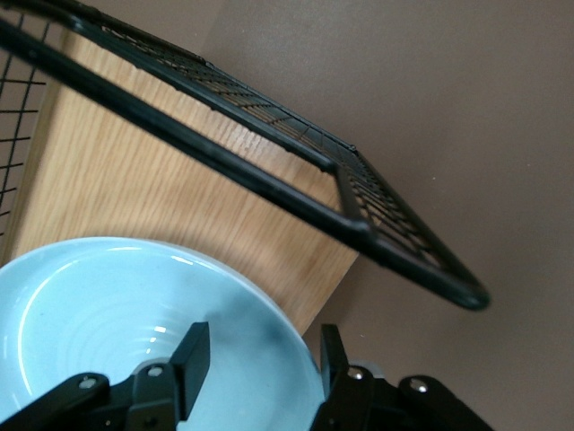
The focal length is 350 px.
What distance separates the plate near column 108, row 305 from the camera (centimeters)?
15.5 cm
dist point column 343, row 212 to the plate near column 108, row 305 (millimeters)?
133 mm
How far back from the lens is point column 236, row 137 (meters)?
0.142 m
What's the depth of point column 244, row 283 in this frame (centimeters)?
14.3 cm
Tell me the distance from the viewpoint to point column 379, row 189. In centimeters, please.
15.9 cm
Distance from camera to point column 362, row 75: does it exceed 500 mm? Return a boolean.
false
